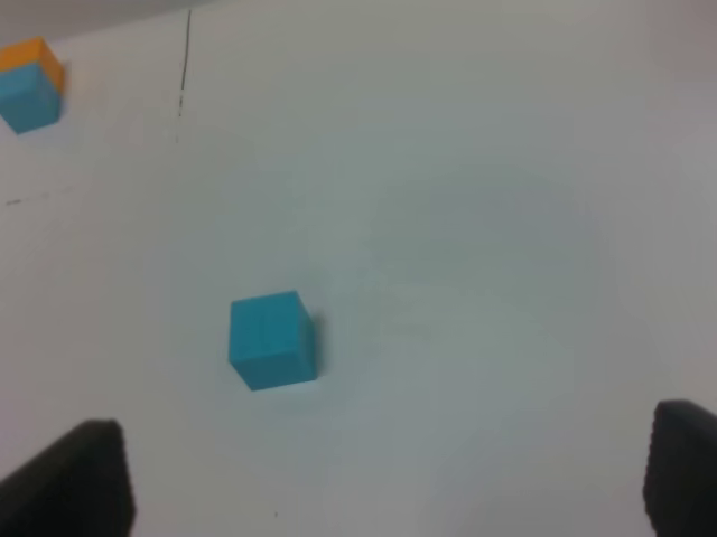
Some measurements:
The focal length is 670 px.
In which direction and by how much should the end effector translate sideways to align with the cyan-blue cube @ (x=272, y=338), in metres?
0.052 m left.
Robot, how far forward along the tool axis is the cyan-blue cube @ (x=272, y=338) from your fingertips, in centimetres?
~24.8 cm.
